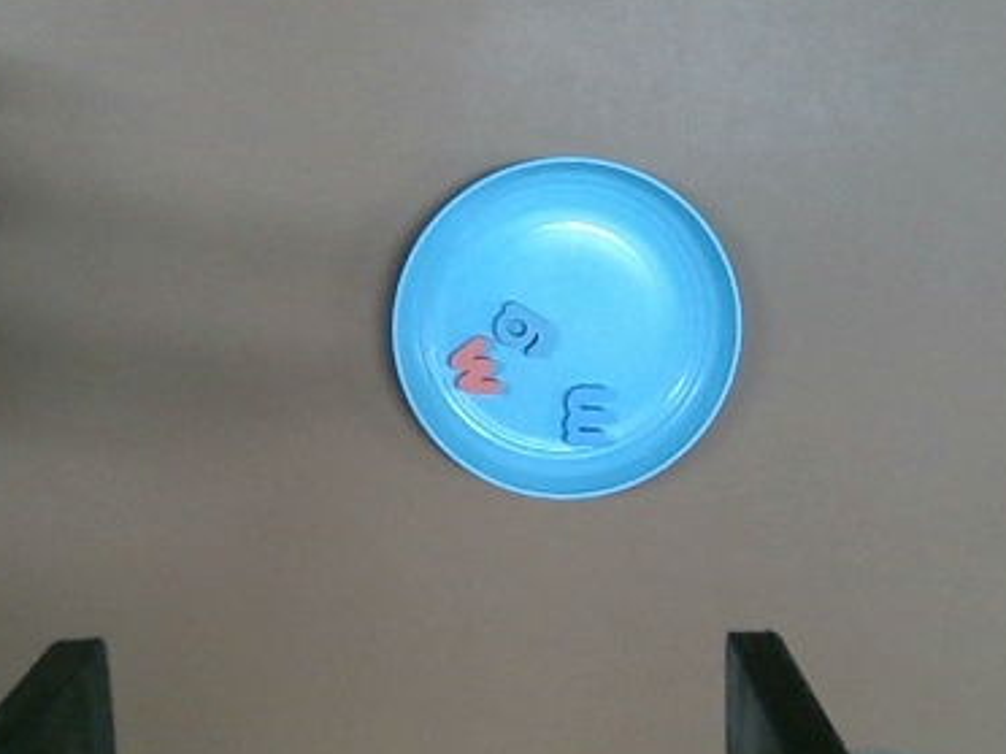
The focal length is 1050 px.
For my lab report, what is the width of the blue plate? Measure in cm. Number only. 19.7
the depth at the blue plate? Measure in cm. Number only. 60.9
